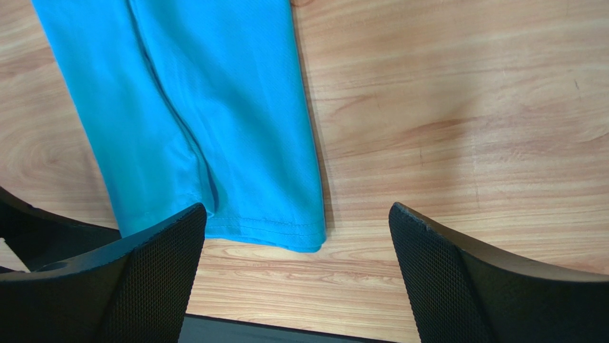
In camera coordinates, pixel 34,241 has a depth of 253 mm.
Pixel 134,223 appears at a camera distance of 282 mm.
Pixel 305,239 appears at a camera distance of 221 mm.
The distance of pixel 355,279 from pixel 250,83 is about 162 mm.
